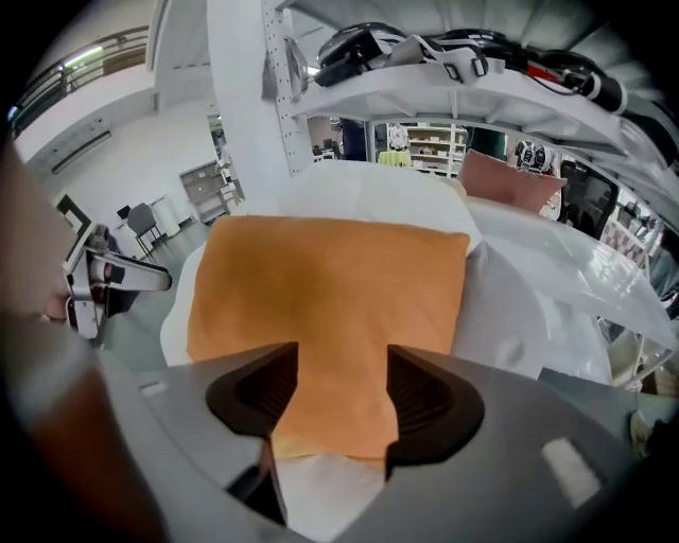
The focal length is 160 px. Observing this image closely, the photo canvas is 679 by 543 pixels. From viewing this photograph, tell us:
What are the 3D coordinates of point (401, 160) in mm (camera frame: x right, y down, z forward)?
(1285, -2347, 3002)

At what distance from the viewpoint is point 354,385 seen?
154 mm

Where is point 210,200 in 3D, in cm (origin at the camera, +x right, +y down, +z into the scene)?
(-282.3, -144.6, 272.5)

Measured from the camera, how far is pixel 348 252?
198 mm

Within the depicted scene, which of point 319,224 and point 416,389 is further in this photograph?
point 319,224

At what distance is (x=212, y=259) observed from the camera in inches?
9.92

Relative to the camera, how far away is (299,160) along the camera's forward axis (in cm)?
46.1

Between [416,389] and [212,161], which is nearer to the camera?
[416,389]

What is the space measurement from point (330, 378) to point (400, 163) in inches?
157.26

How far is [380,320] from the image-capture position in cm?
16.8

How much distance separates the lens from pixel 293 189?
37.7 cm

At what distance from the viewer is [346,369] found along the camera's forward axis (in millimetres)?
159

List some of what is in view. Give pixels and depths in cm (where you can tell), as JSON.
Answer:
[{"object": "pillow", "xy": [330, 298], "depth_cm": 18.2}, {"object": "seat", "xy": [499, 309]}]

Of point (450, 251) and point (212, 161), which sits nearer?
point (450, 251)

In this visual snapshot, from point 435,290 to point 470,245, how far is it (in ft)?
0.36

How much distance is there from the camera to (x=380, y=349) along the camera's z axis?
0.526 feet

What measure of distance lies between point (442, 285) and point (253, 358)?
7.88 inches

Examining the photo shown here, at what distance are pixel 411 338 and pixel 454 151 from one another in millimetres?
5218
